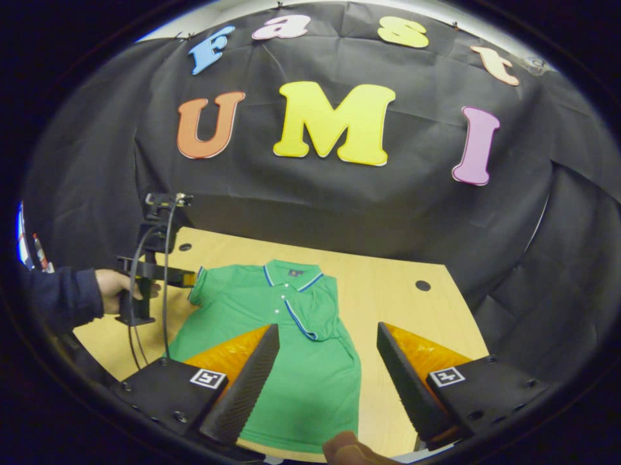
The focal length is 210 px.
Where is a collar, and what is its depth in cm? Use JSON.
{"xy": [290, 273], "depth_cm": 61.7}
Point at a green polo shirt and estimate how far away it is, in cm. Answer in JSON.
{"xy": [250, 296], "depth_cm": 50.4}
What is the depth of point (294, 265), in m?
0.659
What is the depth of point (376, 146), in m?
0.554
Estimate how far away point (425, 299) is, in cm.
54.8
